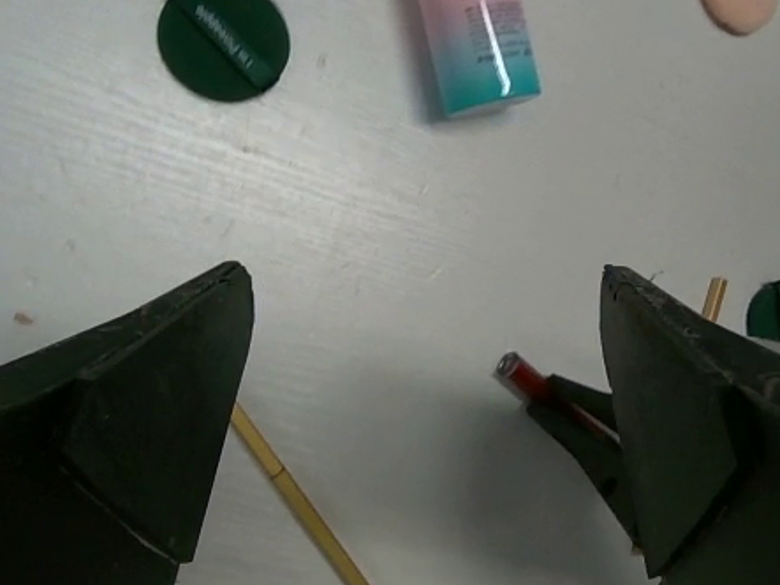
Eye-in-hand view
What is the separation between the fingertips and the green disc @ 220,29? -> 18cm from the fingertips.
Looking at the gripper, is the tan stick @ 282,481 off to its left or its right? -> From what I can see, left.
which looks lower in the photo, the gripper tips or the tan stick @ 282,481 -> In the photo, the tan stick @ 282,481 appears lower than the gripper tips.
